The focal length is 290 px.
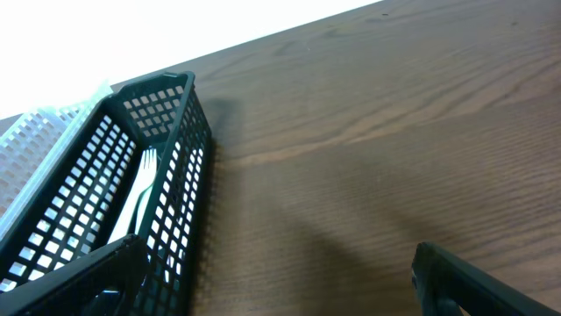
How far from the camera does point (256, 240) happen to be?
25.4 cm

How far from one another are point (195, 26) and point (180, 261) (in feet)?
1.495

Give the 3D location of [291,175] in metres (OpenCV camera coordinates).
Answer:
(0.014, 0.020, 0.295)

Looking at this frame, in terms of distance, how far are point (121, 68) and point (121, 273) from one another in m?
0.603

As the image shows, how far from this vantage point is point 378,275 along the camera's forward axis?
0.207m

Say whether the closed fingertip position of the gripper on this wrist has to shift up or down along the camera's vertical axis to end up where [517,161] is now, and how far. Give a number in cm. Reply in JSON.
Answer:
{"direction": "up", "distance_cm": 3.0}

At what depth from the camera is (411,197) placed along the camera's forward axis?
0.791ft

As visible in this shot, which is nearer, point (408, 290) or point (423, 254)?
point (423, 254)

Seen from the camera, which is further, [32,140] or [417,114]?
[32,140]

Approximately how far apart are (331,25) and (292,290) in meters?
0.461

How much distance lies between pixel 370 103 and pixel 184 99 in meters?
0.212

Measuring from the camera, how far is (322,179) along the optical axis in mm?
280

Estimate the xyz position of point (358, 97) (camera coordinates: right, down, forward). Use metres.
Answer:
(0.099, -0.073, 0.353)

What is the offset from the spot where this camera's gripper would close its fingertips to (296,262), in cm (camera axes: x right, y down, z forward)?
(1.5, 5.0, 13.5)

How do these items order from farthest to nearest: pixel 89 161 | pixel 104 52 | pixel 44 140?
pixel 104 52, pixel 44 140, pixel 89 161

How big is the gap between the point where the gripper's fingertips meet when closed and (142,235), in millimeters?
124

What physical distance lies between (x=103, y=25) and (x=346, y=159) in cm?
51.2

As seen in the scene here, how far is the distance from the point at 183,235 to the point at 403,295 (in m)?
0.177

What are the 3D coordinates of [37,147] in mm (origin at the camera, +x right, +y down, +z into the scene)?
(-316, -12, 369)

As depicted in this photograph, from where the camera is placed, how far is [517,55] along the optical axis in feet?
1.076

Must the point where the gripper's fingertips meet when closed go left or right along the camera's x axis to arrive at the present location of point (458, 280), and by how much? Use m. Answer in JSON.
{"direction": "right", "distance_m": 0.047}

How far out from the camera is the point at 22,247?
0.219 metres

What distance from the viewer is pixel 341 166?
285 millimetres

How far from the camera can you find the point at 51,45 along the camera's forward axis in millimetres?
532

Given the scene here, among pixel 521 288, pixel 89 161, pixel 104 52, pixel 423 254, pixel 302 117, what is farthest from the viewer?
pixel 104 52

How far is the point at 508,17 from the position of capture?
1.262 ft

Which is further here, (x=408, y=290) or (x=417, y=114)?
(x=417, y=114)
